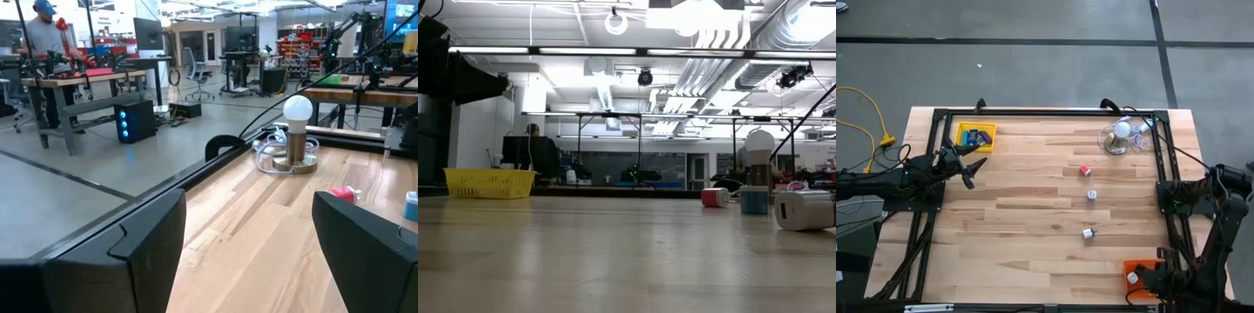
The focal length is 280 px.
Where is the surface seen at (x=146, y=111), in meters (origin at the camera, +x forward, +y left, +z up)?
(3.416, 0.750, 0.545)

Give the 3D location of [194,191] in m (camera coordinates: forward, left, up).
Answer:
(0.529, 0.026, -0.066)

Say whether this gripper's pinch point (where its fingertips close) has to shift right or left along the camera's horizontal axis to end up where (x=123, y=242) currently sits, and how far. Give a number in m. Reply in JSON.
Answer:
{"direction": "left", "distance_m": 0.036}

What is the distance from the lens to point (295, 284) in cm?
30.6

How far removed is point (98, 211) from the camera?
1.92 metres

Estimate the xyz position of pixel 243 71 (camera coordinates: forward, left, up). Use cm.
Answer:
(476.9, -60.0, 143.9)

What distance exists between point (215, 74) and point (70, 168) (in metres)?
3.31

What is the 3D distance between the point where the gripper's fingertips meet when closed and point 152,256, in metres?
0.05

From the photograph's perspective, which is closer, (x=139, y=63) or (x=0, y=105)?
(x=139, y=63)

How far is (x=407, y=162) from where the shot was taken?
0.59 metres

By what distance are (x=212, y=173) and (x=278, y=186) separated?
145 millimetres

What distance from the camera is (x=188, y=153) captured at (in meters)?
2.86

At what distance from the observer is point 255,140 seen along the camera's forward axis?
733mm

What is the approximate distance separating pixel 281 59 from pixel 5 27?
428.0 centimetres

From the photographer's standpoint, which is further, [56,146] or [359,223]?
[56,146]

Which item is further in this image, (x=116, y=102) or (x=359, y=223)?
(x=116, y=102)

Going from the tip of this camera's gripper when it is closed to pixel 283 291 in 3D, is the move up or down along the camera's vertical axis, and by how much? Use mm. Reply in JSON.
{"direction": "down", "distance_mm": 126}

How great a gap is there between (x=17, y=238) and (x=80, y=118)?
97.28 inches

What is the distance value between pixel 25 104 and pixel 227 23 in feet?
11.01

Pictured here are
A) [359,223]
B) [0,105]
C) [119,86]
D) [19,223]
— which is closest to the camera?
[359,223]

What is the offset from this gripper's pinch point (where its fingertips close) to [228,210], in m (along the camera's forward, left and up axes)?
(0.349, -0.016, -0.068)

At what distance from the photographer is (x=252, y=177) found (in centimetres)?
57.0

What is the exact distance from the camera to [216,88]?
16.399 ft

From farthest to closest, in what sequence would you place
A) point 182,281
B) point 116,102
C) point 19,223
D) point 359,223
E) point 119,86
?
point 119,86 → point 116,102 → point 19,223 → point 182,281 → point 359,223

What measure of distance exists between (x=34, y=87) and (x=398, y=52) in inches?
132.93

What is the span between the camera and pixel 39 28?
2.92 m

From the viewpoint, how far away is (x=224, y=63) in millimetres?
4844
